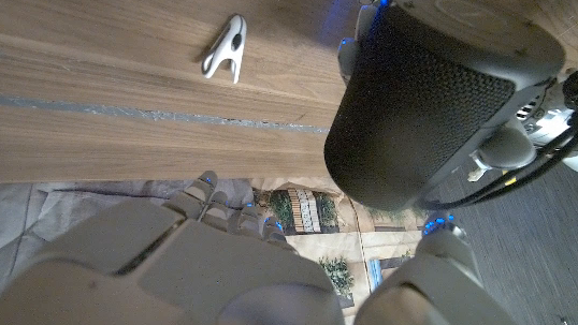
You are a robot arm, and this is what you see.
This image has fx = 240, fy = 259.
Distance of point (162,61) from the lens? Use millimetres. 225mm
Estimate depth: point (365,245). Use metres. 0.756m
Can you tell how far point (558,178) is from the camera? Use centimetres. 157.9cm
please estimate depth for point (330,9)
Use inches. 8.6in
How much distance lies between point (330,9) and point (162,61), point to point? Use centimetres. 15.8cm
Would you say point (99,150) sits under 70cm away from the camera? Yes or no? Yes
